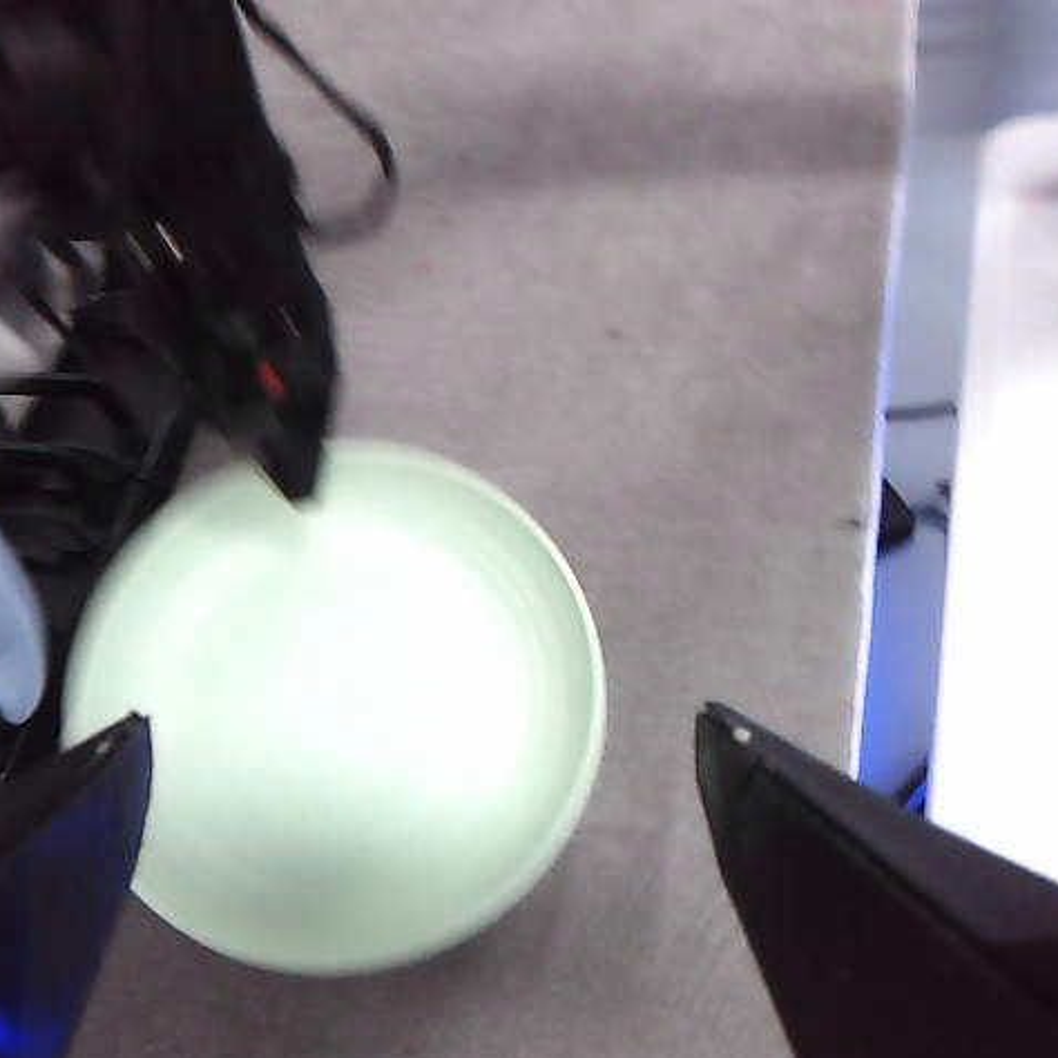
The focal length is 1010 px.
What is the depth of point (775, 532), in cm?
44.1
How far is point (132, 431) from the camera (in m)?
0.55
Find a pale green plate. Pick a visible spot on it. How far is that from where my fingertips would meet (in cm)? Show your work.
Where the fingertips would meet: at (425, 741), depth ≈ 13.3 cm
Pale green plate: at (360, 670), depth ≈ 37.6 cm
Forward = object depth - fingertip depth = 37.6 - 13.3 = 24.3 cm
Right of the fingertips ≈ -2.4 cm
Down from the fingertips ≈ 2.3 cm
Distance = √(forward² + right² + down²) = √(24.3² + (-2.4)² + 2.3²) = 24.5 cm
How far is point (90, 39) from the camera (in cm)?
27.1
